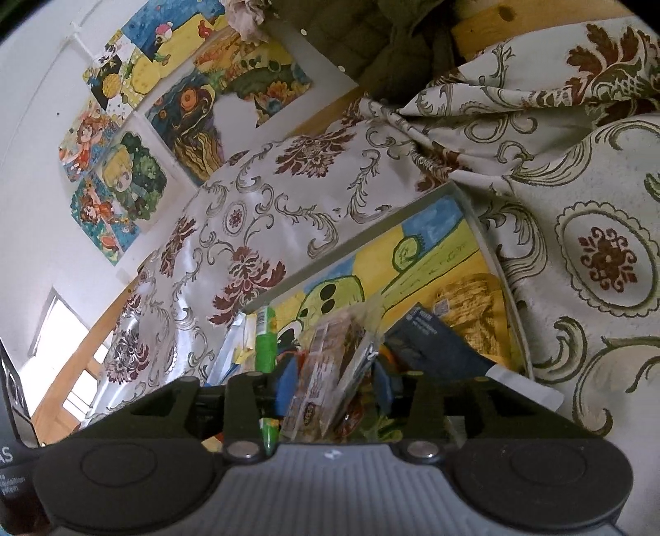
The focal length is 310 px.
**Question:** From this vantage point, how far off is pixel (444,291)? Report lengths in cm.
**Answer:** 22.3 centimeters

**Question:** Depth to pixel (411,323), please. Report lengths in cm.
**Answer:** 20.0 centimeters

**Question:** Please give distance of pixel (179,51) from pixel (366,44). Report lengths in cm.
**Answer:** 70.9 centimeters

